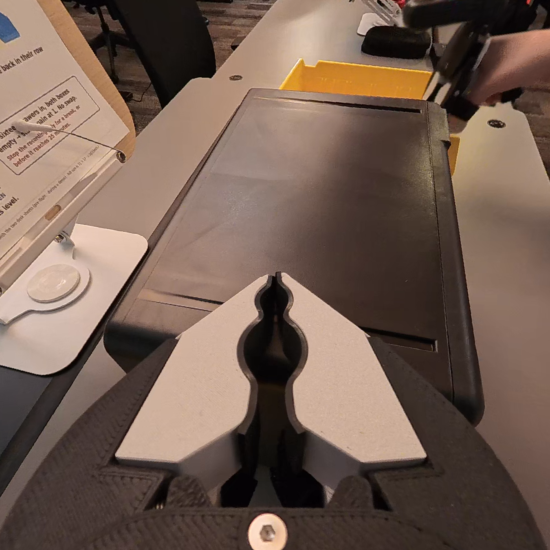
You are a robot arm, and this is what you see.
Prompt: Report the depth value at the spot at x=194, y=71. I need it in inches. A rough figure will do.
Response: 43 in

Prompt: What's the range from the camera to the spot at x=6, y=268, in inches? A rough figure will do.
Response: 10 in

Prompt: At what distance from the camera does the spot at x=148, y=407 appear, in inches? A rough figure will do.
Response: 3 in

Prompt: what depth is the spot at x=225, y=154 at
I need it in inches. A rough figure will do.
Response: 9 in

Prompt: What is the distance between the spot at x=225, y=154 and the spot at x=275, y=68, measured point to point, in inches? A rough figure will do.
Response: 35 in

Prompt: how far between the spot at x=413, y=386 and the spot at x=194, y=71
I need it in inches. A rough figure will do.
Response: 49 in

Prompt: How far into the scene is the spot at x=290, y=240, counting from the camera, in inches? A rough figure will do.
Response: 7 in

